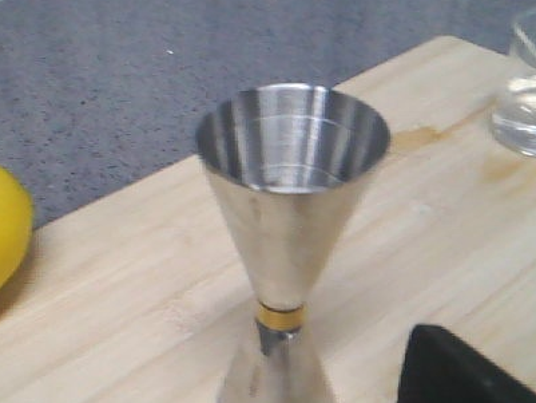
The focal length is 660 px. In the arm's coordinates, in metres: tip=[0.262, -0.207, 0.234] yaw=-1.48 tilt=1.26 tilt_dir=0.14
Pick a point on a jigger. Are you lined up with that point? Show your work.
Jigger: at (289, 151)
Where the gripper would land if lowered vertically: below the picture
Gap right in the picture ≈ 0.028 m
Gap up in the picture ≈ 0.072 m
Picture right, in the arm's axes = (cos(yaw), sin(yaw)) = (cos(-1.48), sin(-1.48)) = (0.091, -0.996)
Picture up, in the arm's axes = (-sin(yaw), cos(yaw)) = (0.996, 0.091)
Move = gap right × picture right + gap up × picture up = 0.028 × (0.091, -0.996) + 0.072 × (0.996, 0.091) = (0.074, -0.021) m
Goal = tip + move = (0.262, -0.207) + (0.074, -0.021) = (0.336, -0.228) m
Distance to move = √(0.074² + (-0.021)²) = 0.077 m
Lined up (within 0.02 m)? 0.077 ≥ 0.02, so no
